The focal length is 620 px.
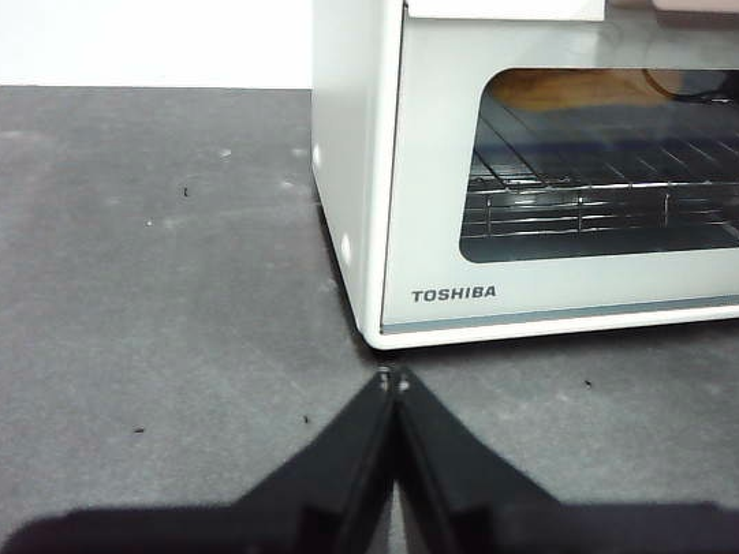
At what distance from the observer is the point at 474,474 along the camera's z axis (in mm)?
85

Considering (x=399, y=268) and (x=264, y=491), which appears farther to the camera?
(x=399, y=268)

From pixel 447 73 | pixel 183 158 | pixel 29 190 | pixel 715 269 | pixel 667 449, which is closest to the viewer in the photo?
pixel 447 73

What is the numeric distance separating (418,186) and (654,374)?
17.5 centimetres

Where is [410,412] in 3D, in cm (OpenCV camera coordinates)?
(0.7, 2.3, 10.5)

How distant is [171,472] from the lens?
0.26 meters

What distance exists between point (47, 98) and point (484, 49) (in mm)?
571

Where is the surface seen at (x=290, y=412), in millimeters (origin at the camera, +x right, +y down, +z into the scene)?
(-37, 63, 292)

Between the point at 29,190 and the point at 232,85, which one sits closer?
the point at 29,190

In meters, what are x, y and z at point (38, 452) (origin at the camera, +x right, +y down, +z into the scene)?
(-0.138, 0.073, 0.268)

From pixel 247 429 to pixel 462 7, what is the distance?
7.75 inches

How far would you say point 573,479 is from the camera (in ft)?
0.88

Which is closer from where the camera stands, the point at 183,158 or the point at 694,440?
the point at 694,440

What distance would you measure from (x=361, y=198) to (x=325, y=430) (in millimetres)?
175

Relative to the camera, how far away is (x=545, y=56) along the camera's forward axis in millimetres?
230

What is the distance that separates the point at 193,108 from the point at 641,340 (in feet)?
1.62

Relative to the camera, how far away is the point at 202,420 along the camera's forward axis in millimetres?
286

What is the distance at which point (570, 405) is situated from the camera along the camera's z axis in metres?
0.30

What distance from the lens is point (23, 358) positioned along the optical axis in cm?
31.6

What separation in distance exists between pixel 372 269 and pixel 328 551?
0.21 m

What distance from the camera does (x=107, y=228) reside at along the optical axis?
42.8 centimetres

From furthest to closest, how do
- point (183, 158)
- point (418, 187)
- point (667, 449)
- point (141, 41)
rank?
point (141, 41) > point (183, 158) > point (667, 449) > point (418, 187)

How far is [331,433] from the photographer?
9.9 centimetres
